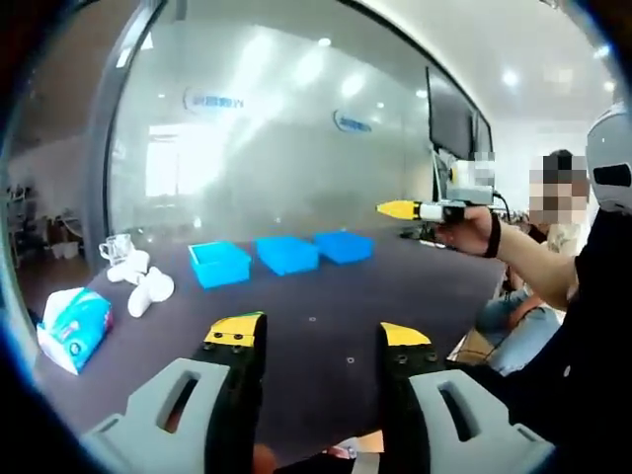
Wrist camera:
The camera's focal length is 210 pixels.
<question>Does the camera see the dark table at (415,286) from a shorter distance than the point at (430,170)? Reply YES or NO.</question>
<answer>YES</answer>
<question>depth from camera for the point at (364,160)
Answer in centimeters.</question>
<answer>98.3 centimeters</answer>
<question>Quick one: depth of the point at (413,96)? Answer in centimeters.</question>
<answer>112.2 centimeters</answer>
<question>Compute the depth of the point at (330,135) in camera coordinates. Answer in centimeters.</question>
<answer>86.0 centimeters</answer>
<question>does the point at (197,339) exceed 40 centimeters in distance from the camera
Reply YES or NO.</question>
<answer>NO</answer>
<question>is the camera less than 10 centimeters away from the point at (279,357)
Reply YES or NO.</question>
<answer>NO</answer>
